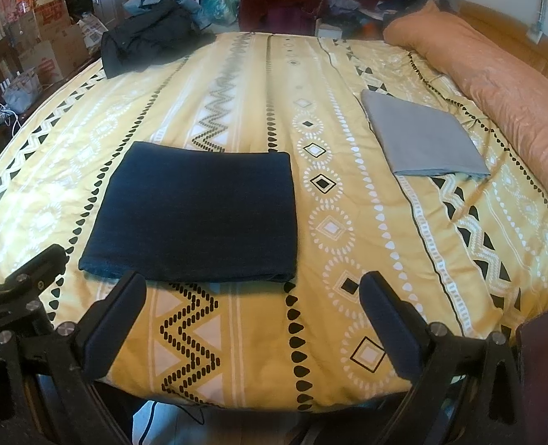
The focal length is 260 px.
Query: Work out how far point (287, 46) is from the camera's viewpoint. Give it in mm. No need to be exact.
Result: 932 millimeters
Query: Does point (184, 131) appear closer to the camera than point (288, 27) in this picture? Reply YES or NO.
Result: YES
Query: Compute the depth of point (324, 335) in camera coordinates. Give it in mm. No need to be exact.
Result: 287 millimeters
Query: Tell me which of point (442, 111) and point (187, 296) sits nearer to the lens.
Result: Point (187, 296)
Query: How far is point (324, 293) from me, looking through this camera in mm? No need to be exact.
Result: 322 millimeters
